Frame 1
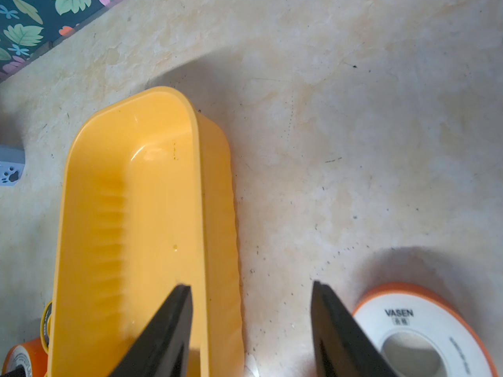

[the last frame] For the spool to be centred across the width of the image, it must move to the left.
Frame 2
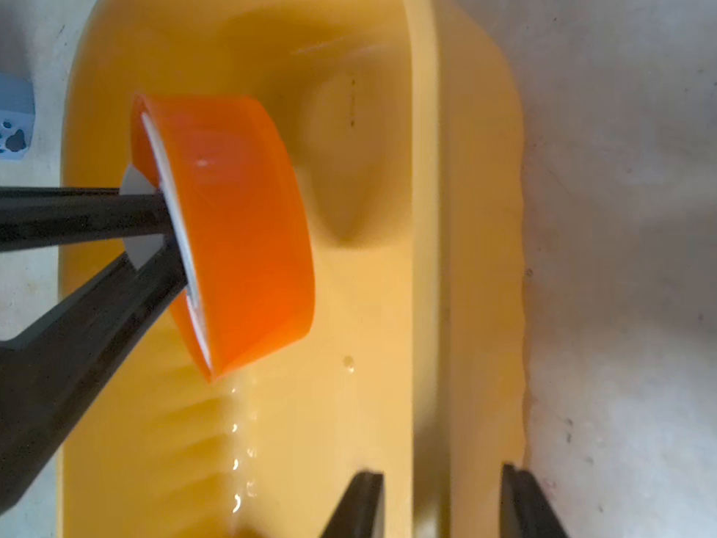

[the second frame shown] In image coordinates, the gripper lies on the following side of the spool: right.
